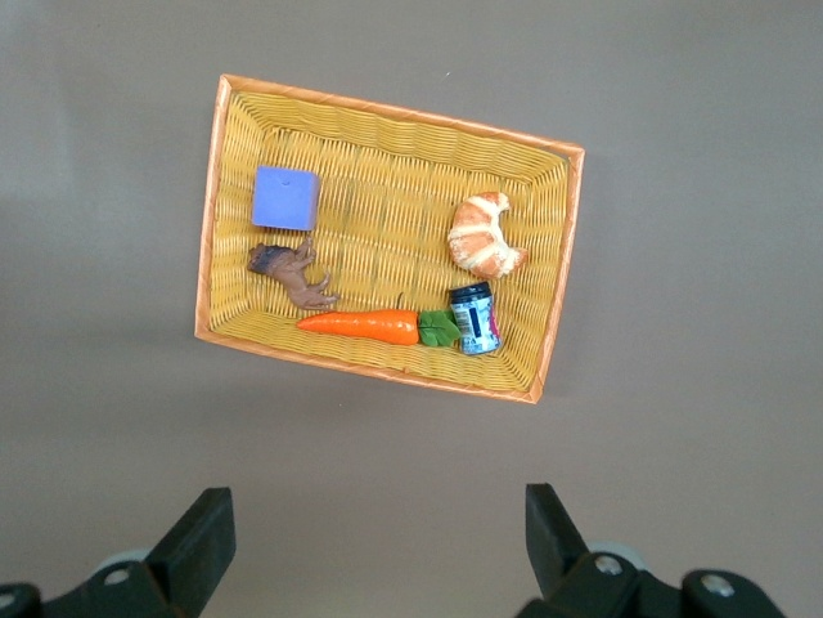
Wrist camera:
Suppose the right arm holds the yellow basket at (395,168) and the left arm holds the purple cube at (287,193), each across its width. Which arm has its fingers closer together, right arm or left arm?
left arm

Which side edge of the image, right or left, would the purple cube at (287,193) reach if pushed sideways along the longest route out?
right

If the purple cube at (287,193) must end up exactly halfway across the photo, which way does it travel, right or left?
right

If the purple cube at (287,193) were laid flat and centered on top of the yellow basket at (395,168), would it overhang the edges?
no

